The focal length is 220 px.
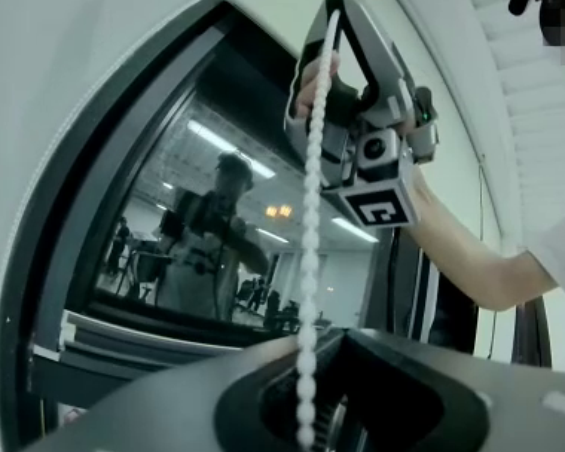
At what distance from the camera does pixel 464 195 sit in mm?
894

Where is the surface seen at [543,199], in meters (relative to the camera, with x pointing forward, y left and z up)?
(1.387, -2.789, 0.291)

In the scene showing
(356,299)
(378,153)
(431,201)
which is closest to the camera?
(378,153)

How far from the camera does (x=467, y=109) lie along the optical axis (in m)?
0.916

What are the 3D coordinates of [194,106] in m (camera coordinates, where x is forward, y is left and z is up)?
(0.334, 0.146, 0.184)

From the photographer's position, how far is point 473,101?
0.860m

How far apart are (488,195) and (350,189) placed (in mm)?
2084

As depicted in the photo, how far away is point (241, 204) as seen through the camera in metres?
0.373

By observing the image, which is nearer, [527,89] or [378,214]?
[378,214]

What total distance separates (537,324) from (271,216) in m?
2.959

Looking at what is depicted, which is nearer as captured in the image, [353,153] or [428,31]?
[353,153]

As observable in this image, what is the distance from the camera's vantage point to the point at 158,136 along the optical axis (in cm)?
31.0

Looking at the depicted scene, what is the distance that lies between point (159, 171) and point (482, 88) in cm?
145.5

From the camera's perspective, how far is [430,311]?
560 millimetres

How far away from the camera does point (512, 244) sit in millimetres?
1925

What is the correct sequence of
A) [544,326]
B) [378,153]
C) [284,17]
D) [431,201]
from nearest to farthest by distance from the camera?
[378,153] < [431,201] < [284,17] < [544,326]

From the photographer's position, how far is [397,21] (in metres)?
0.621

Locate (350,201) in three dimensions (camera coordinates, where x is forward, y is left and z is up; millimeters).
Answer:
(175, -54, 20)

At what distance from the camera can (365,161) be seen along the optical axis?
155mm

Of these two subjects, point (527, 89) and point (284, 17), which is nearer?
point (284, 17)

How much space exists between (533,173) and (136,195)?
107.34 inches

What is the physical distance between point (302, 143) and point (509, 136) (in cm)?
200.9

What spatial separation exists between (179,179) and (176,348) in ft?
0.768
